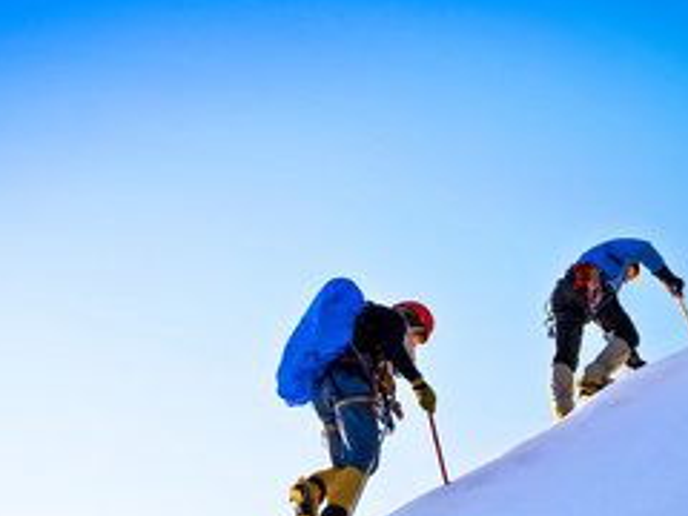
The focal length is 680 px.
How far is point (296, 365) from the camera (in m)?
3.647
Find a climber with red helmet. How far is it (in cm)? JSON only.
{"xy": [362, 411], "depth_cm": 360.0}
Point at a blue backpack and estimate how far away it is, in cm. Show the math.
Position in the image: (319, 339)
Endpoints: (285, 399), (351, 282)
Apparent span = sqrt((351 - 285)**2 + (399 - 282)**2) = 134 px
Physical span ~ 69.9 cm
Distance from the camera = focal length * physical span / apparent span = 680 * 69.9 / 134 = 354.7 cm
